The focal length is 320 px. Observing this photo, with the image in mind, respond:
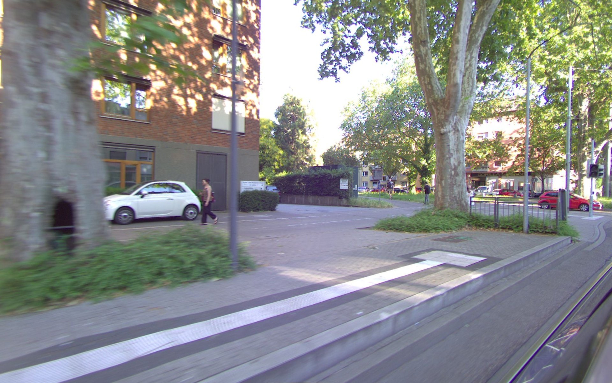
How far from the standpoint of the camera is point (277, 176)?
29805 millimetres

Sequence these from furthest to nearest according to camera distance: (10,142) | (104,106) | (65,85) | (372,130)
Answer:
(372,130)
(104,106)
(65,85)
(10,142)

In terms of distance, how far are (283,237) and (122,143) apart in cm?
978

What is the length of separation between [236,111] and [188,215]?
339 inches

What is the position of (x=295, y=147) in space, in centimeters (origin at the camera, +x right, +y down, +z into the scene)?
(-103, -570, 4693)

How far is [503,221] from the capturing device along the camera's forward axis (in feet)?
30.0

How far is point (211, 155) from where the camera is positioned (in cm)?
1672

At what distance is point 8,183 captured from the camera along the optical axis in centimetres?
333

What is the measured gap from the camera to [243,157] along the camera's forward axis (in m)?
18.0

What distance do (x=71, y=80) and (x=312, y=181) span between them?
22537 millimetres

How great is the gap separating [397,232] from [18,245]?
7851 mm

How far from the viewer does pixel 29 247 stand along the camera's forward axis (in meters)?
3.29

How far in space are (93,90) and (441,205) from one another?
9679mm

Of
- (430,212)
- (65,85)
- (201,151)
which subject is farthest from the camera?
(201,151)

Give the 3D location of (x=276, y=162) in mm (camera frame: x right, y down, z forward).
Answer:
(-3465, -3316, 42868)

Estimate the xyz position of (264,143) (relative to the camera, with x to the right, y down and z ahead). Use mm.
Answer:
(-5090, -5875, 43142)

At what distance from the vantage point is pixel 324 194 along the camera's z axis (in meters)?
25.4

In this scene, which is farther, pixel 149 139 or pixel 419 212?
pixel 149 139

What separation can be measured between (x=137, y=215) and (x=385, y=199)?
2036 cm

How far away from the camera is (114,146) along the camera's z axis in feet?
45.7

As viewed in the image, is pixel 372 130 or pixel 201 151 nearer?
pixel 201 151

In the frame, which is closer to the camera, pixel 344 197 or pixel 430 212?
pixel 430 212

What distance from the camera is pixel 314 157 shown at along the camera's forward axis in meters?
44.7
